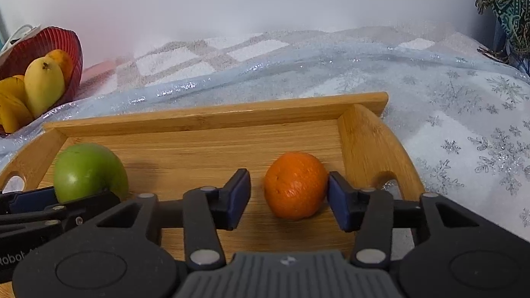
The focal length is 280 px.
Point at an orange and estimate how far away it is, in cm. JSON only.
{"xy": [295, 185], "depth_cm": 14.9}
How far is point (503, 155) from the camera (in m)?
0.191
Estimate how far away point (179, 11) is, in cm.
48.7
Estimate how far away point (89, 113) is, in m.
0.289
